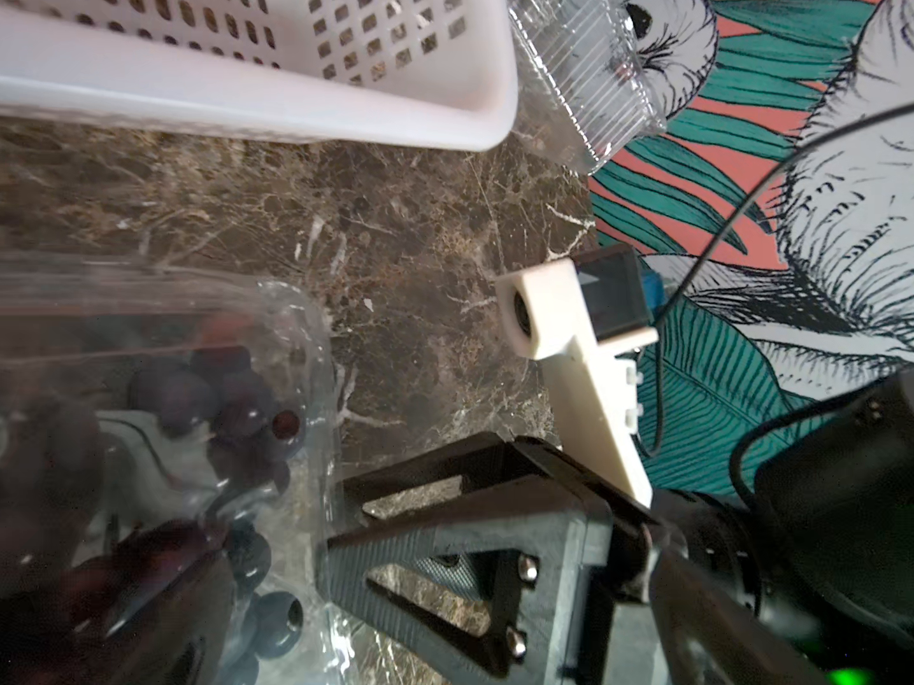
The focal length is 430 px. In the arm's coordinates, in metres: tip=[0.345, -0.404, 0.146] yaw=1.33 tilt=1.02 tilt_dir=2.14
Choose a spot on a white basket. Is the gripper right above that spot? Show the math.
White basket: pixel (279, 34)
Spot straight below the gripper: (210, 503)
Offset right in the picture ≈ 0.007 m
Offset up in the picture ≈ 0.209 m
Picture right, in the arm's axes = (cos(yaw), sin(yaw)) = (cos(1.33), sin(1.33)) = (0.238, 0.971)
Picture up, in the arm's axes = (-sin(yaw), cos(yaw)) = (-0.971, 0.238)
Move = offset right × picture right + offset up × picture up = 0.007 × (0.238, 0.971) + 0.209 × (-0.971, 0.238) = (-0.201, 0.057) m
New position = tip + move = (0.345, -0.404) + (-0.201, 0.057) = (0.144, -0.347) m
Length of the move = √((-0.201)² + 0.057²) = 0.209 m
Lined up (within 0.02 m)? 0.209 ≥ 0.02, so no
